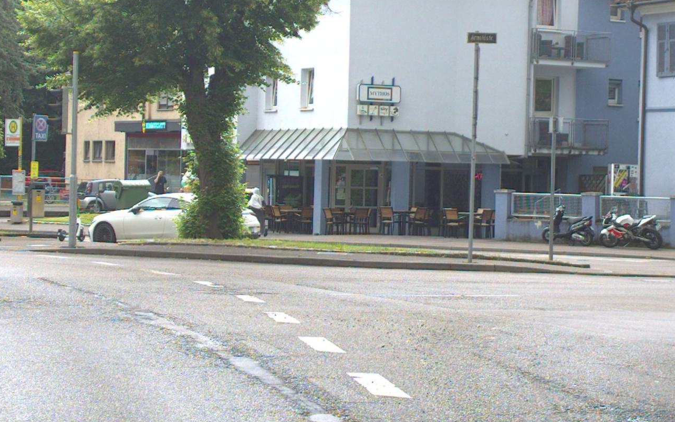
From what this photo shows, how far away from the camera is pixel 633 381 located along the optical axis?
558 inches

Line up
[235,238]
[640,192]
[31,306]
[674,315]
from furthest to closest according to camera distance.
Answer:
[640,192] > [235,238] > [674,315] > [31,306]

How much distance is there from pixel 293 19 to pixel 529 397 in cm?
2652

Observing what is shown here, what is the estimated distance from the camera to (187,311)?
19468 mm

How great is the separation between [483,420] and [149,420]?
2113mm

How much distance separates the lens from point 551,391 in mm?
13246

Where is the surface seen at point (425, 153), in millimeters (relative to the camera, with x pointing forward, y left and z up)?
(57519, -2802, 1836)

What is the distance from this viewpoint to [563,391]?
522 inches

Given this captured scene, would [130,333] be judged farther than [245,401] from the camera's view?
Yes

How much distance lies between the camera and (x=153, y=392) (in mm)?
12467

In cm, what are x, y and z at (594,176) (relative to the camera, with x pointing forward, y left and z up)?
(6064, -864, 117)

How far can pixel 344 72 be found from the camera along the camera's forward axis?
57.6 meters

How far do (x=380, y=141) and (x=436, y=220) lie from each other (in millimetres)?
3111

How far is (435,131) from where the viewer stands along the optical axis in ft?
189

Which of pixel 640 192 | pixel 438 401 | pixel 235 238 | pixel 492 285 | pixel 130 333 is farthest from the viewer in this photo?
pixel 640 192

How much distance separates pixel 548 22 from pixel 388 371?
45.3 meters

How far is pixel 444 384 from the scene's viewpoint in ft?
43.6

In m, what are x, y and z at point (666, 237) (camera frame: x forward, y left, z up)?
(48.28, -8.82, -0.71)

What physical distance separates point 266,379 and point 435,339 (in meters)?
4.14

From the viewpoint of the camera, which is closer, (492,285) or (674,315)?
(674,315)

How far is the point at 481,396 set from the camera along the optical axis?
41.5ft

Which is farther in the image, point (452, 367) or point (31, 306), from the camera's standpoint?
point (31, 306)

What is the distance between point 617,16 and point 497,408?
165ft
